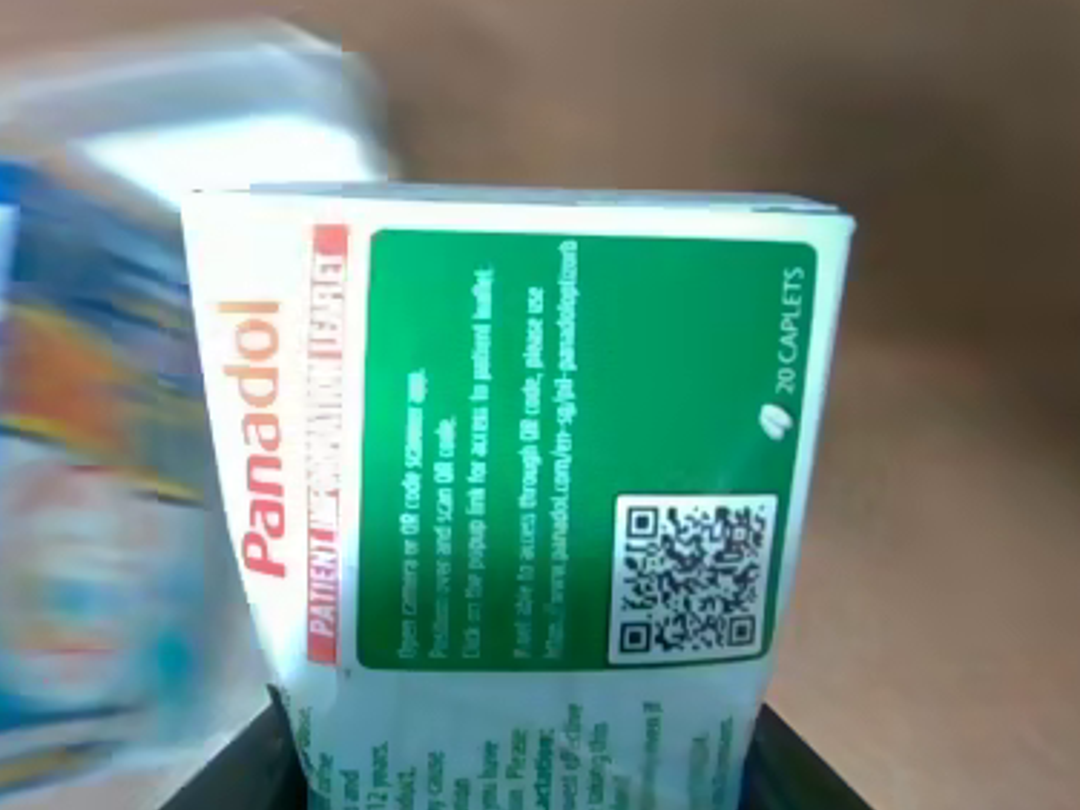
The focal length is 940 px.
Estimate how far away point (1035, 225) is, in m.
0.296
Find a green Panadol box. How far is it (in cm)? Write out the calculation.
Pixel: (527, 432)
Endpoints: (242, 567), (794, 567)
Apparent size = 794 - 242 = 552 px
Actual size ≈ 4.3 cm
Depth = focal length × actual size / apparent size = 940 × 4.3 / 552 = 7.3 cm
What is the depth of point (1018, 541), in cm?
27.9
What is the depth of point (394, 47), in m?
0.366
